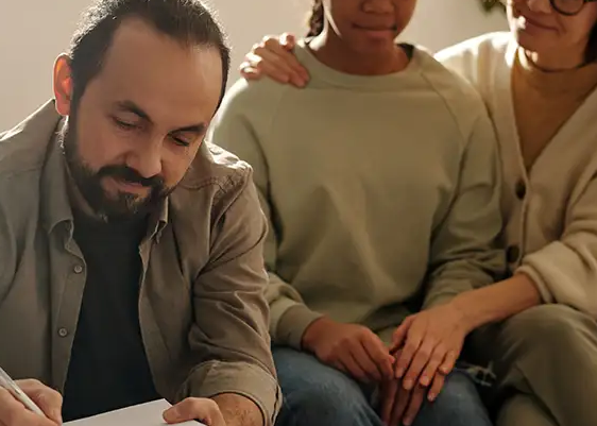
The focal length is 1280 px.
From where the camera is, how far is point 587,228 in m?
2.07

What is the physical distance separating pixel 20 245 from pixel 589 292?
3.04 ft

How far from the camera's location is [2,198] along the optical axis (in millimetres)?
1547

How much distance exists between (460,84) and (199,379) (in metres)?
0.86

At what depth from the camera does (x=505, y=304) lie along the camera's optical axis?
2006mm

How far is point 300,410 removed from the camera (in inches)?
69.4

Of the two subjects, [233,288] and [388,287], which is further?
[388,287]

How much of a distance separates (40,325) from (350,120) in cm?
74

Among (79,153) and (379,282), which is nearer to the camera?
(79,153)

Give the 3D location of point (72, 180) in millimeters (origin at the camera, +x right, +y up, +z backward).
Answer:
(-276, 40, -1572)

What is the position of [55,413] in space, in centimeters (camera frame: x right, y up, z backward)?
(-25, -21, -133)

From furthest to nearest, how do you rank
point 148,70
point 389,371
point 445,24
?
point 445,24, point 389,371, point 148,70

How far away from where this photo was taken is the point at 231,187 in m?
1.65

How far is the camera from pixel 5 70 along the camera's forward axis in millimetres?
3403

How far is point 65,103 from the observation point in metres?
1.54

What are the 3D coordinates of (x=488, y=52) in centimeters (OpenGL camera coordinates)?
(35, 29, -233)

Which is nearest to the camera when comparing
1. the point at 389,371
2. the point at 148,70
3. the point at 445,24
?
the point at 148,70

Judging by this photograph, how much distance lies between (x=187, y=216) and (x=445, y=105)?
691 mm

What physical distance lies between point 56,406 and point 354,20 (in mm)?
968

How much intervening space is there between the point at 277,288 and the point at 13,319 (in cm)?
56

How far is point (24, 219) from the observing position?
1563 mm

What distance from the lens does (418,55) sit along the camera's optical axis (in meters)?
2.23

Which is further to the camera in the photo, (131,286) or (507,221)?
(507,221)
